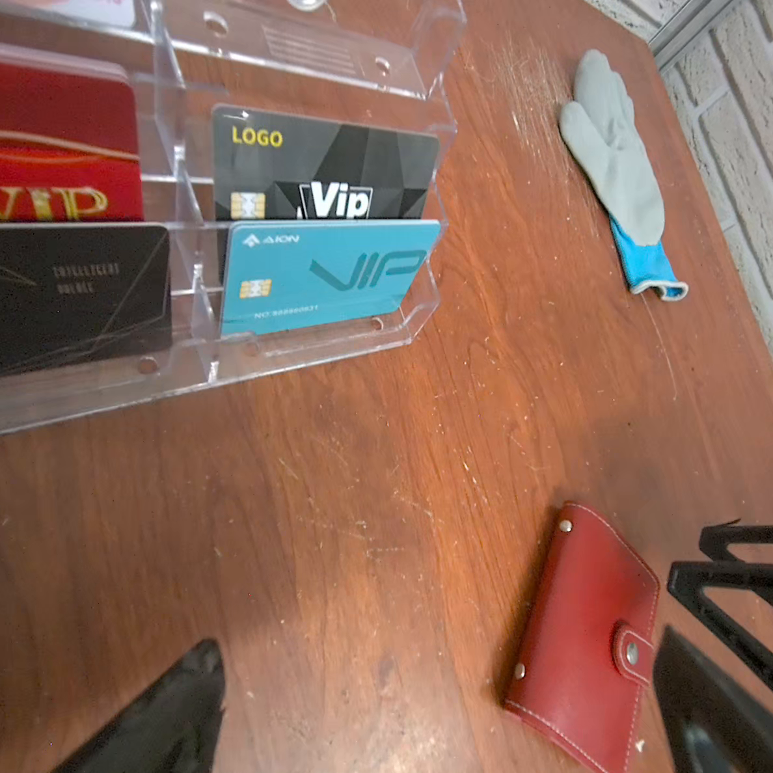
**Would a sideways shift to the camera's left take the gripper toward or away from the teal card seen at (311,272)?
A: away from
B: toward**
B

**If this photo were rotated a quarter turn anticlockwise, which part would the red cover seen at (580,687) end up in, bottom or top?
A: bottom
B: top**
B

